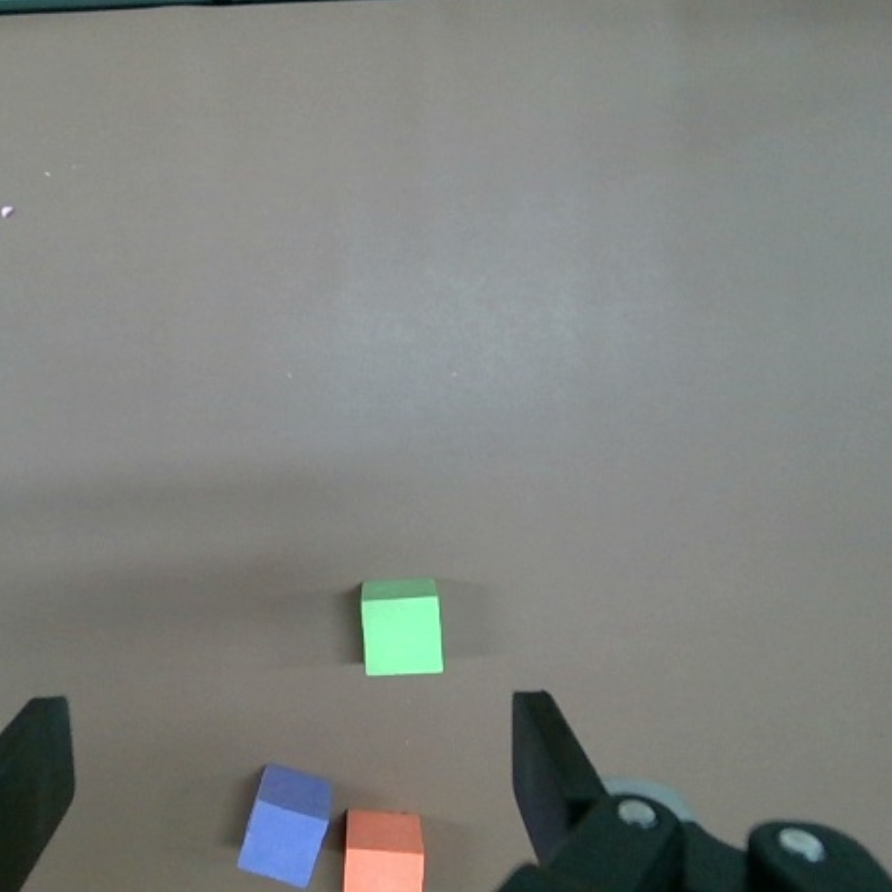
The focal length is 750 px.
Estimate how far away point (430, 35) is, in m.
0.610
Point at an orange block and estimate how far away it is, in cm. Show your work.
Position in the image: (384, 862)
Edges: (347, 850), (422, 850)
Size in pixels = 422 − 347 = 75 px
Actual size ≈ 6.0 cm
Depth = focal length × actual size ÷ size in pixels = 750 × 6.0 ÷ 75 = 60.0 cm
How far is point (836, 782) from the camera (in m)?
0.634
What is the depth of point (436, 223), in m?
0.617
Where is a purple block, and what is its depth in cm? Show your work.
Position in the image: (289, 823)
Edges: (252, 815), (323, 836)
Size in pixels = √((323 − 252)² + (836 − 815)²) = 74 px
Actual size ≈ 5.8 cm
Depth = focal length × actual size ÷ size in pixels = 750 × 5.8 ÷ 74 = 58.8 cm
